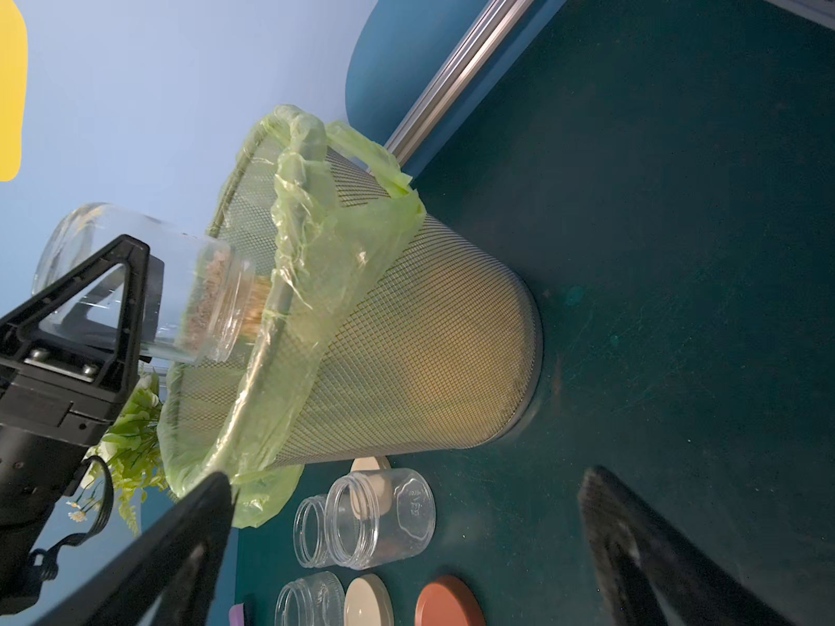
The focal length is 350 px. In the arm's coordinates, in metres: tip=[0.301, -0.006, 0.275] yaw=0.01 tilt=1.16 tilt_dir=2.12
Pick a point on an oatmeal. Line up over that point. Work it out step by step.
Oatmeal: at (206, 292)
Spot straight below the gripper: (679, 481)
Error right in the image ≈ -0.152 m
Error up in the image ≈ 0.101 m
Image right, in the arm's axes = (cos(yaw), sin(yaw)) = (cos(0.01), sin(0.01)) = (1.000, 0.010)
Image up, in the arm's axes = (-sin(yaw), cos(yaw)) = (-0.010, 1.000)
Move = error right × image right + error up × image up = -0.152 × (1.000, 0.010) + 0.101 × (-0.010, 1.000) = (-0.153, 0.099) m
Target = tip + move = (0.301, -0.006) + (-0.153, 0.099) = (0.148, 0.093) m
Length of the move = √((-0.153)² + 0.099²) = 0.182 m
Already lined up (within 0.02 m)? 0.182 ≥ 0.02, so no
